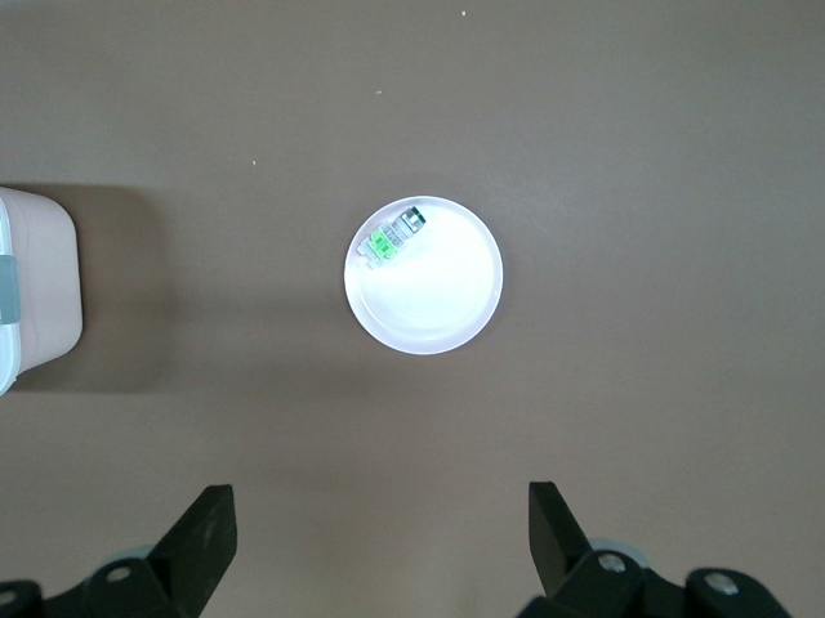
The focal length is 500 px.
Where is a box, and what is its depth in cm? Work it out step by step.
Pixel: (35, 290)
Edges: (41, 196), (41, 363)
Span in pixels = 363 − 196 = 167 px
Physical span ≈ 18.7 cm
Distance from the camera = focal length × physical span ÷ span in pixels = 500 × 18.7 ÷ 167 = 56.0 cm
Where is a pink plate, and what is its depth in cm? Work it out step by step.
Pixel: (445, 317)
Edges: (367, 332), (480, 219)
Span in pixels = √((480 − 367)² + (332 − 219)²) = 160 px
Physical span ≈ 18.7 cm
Distance from the camera = focal length × physical span ÷ span in pixels = 500 × 18.7 ÷ 160 = 58.4 cm
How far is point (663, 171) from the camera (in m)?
0.574
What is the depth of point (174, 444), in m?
0.633
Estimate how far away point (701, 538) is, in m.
0.630
